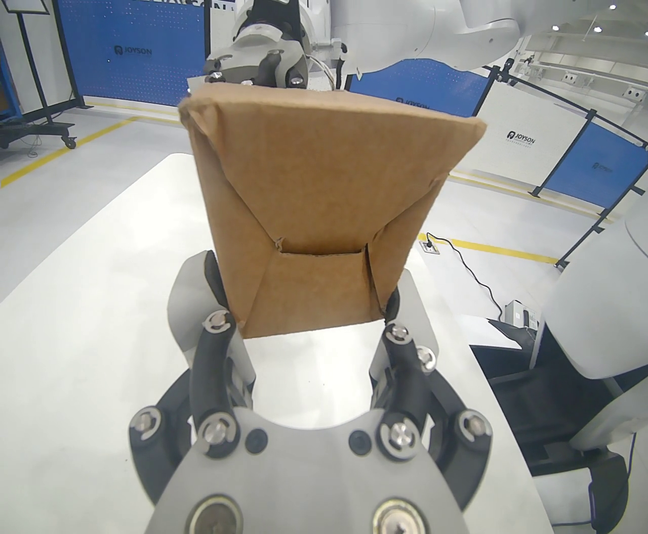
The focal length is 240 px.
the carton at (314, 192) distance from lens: 3.0 inches
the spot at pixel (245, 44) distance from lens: 6.9 inches
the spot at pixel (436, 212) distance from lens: 86.2 inches
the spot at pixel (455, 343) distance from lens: 13.9 inches
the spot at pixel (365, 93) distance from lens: 100.5 inches
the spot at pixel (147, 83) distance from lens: 95.6 inches
